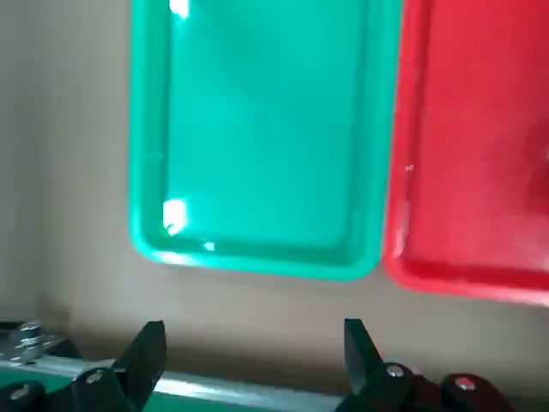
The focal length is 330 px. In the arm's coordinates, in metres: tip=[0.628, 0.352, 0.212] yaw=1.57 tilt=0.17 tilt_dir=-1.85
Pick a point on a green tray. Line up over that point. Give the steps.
Green tray: pixel (262, 103)
Spot straight below the gripper: (299, 245)
Gap right in the picture ~ -0.039 m
Gap up in the picture ~ 0.150 m
Picture right, in the arm's axes = (cos(yaw), sin(yaw)) = (cos(1.57), sin(1.57)) = (0.001, 1.000)
Picture up, in the arm's axes = (-sin(yaw), cos(yaw)) = (-1.000, 0.001)
Move = gap right * picture right + gap up * picture up = -0.039 * (0.001, 1.000) + 0.150 * (-1.000, 0.001) = (-0.150, -0.039) m
New position = tip + move = (0.628, 0.352) + (-0.150, -0.039) = (0.478, 0.313) m
Distance to move = sqrt((-0.150)**2 + (-0.039)**2) = 0.155 m
Lined up before the move (within 0.02 m)? 0.155 >= 0.02, so no
